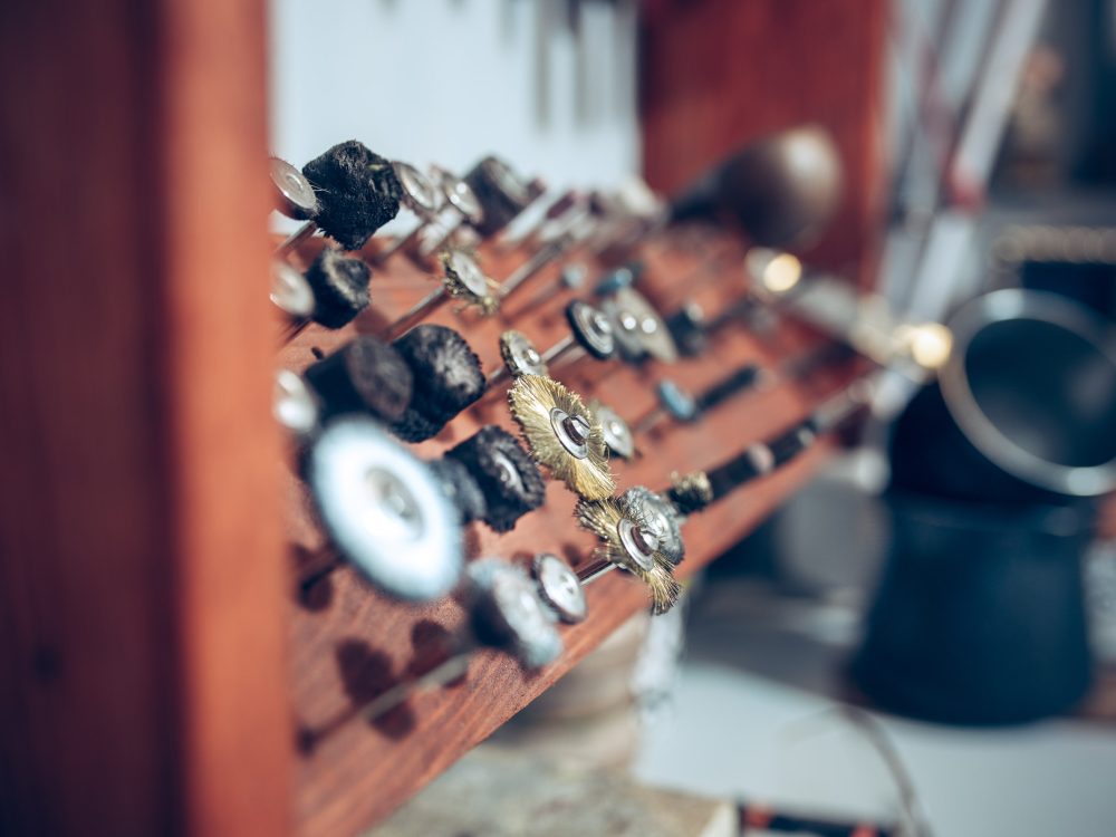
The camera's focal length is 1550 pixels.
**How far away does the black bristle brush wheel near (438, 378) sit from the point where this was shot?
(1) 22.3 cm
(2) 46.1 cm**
1

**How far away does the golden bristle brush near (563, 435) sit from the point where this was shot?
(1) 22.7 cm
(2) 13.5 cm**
1

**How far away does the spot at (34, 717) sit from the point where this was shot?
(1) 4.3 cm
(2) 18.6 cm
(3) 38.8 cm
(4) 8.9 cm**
2

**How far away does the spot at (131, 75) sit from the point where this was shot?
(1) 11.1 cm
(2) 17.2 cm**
2

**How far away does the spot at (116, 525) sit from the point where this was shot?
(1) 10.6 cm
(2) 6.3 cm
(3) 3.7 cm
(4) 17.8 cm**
4

